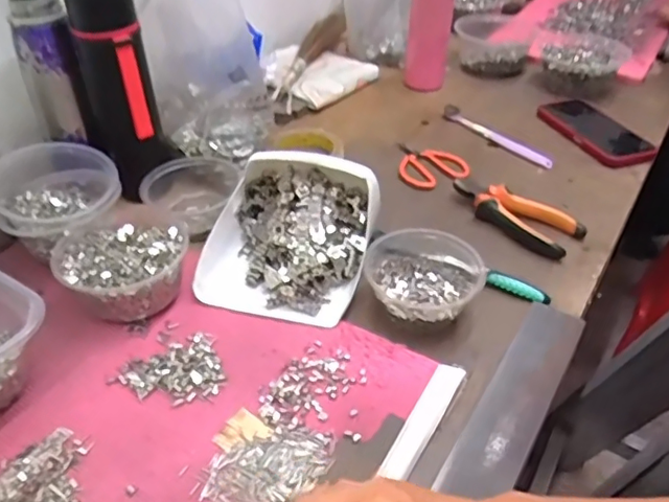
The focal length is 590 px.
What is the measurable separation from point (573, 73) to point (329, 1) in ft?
1.424

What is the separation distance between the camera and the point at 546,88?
36.07 inches

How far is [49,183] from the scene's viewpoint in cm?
60.8

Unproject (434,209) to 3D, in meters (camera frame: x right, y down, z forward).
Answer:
(0.118, -0.049, 0.697)

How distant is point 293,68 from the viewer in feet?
2.953

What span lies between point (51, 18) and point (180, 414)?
421mm

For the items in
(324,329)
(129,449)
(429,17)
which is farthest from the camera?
(429,17)

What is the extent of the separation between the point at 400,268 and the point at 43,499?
0.350m

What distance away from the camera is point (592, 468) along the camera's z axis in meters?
1.137

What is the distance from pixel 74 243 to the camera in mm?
541

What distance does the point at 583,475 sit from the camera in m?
1.148

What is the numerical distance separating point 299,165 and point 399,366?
0.785 feet

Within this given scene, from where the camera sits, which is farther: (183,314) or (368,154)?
(368,154)

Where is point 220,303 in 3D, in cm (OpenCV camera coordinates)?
(-10.7, 4.9, 55.1)

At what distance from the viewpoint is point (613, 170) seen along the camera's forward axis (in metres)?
0.746

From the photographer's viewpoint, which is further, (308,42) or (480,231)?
(308,42)

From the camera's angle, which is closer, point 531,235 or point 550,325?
point 550,325

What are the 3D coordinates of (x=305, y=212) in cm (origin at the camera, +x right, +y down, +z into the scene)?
(-2.8, -3.7, 57.8)

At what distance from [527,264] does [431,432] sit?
24.3 centimetres

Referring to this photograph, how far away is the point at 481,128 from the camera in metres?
0.815

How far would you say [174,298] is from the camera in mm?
555

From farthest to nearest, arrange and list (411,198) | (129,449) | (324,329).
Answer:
1. (411,198)
2. (324,329)
3. (129,449)

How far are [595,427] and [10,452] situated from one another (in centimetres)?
93.2
